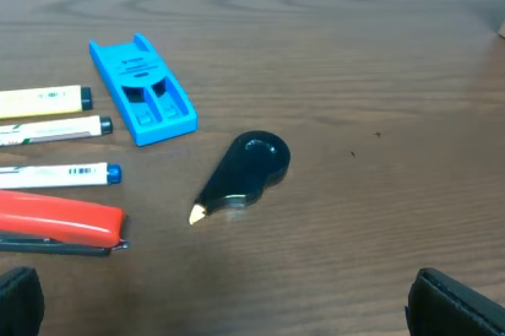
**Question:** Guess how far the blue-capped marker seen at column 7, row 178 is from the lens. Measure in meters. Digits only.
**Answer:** 0.270

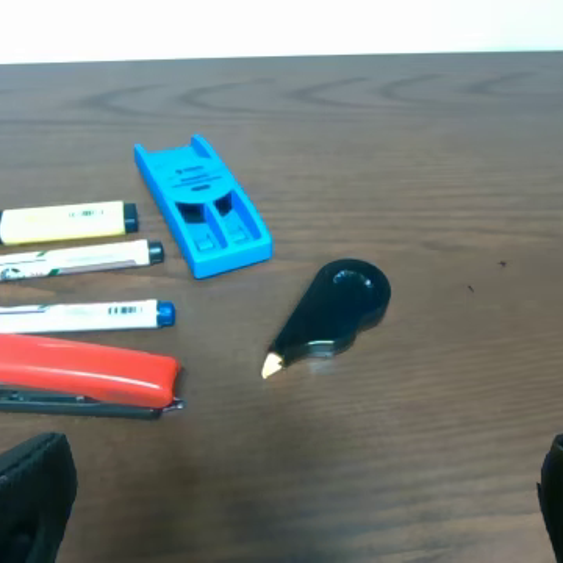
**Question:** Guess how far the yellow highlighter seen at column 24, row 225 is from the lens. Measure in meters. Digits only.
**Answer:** 0.320

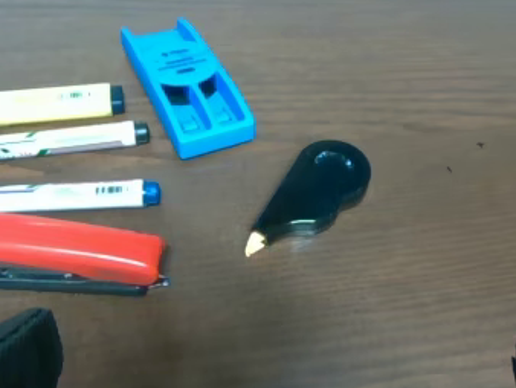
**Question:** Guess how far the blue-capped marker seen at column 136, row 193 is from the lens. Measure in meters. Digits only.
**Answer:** 0.279

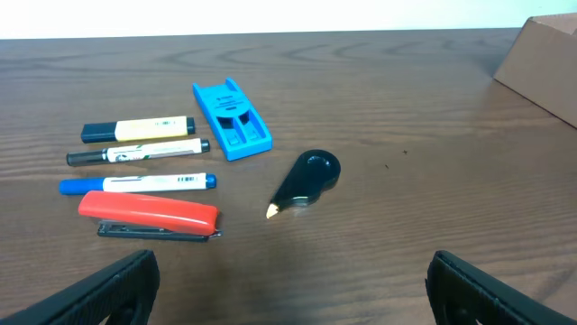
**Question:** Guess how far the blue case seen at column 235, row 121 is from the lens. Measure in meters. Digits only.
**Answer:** 0.332

